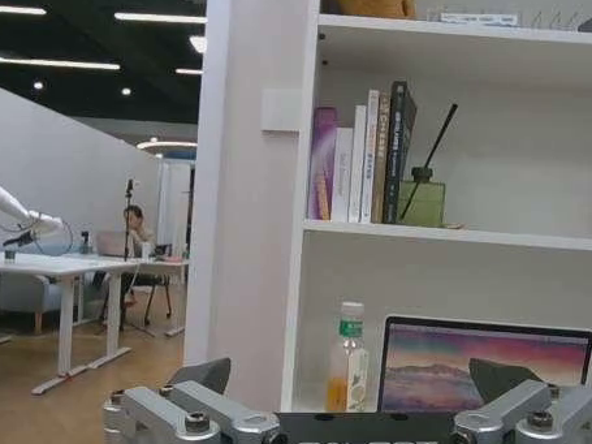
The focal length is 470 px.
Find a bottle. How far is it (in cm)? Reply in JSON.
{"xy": [350, 357], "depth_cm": 76.2}
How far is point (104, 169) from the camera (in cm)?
480.1
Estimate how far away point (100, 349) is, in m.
3.528
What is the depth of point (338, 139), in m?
0.810
